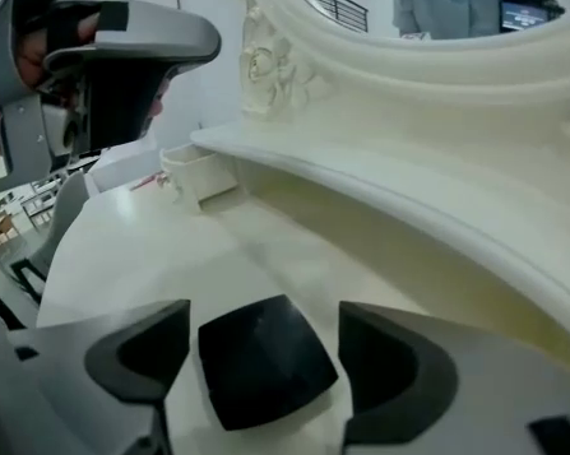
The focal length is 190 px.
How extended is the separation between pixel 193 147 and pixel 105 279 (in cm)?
27.7

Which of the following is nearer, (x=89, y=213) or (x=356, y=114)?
(x=356, y=114)

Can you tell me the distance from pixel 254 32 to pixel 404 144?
0.297 m

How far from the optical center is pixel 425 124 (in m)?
0.140

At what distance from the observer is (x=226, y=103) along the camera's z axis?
0.527 meters

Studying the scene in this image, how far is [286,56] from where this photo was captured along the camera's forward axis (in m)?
0.215

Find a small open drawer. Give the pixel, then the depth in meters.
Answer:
(191, 170), 0.221 meters

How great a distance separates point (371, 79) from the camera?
146 millimetres

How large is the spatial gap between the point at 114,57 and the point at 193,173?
168 millimetres

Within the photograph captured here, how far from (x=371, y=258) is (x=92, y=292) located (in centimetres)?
27.6

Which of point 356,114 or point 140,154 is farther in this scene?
point 140,154

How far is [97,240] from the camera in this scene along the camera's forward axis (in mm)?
201

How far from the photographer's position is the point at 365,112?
180mm

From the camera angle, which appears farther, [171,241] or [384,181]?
[171,241]

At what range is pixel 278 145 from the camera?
0.185 meters

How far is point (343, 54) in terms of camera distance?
0.148 m

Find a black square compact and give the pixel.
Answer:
[265, 358]

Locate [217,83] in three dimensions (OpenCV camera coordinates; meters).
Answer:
(-0.217, -0.485, 0.514)

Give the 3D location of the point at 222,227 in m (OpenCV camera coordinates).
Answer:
(-0.073, 0.001, 0.217)
